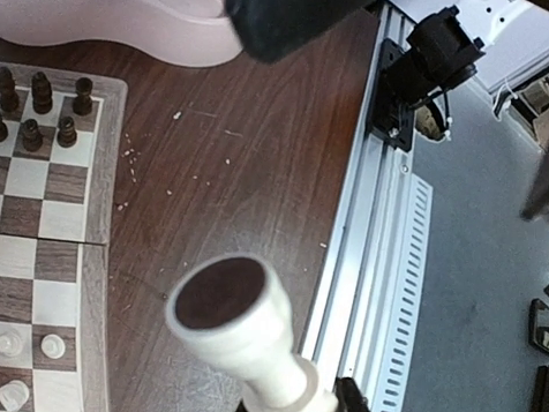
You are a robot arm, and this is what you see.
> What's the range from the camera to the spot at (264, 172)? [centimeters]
~37.0 centimeters
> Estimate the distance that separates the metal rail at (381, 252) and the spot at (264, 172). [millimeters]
~149 millimeters
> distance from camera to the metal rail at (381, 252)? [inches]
~15.7 inches
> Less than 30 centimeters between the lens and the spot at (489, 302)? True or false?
false
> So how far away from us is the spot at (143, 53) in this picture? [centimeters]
~35.1 centimeters
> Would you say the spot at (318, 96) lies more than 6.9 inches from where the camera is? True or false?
true
